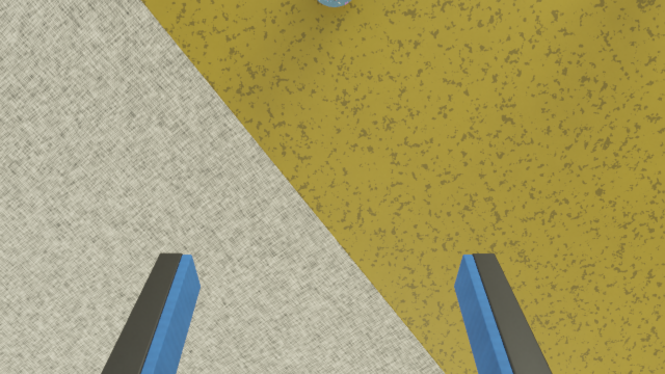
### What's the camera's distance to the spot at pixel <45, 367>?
1.60 metres

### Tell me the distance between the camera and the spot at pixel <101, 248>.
1.46 metres

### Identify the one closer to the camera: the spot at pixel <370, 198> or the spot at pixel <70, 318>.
The spot at pixel <370, 198>

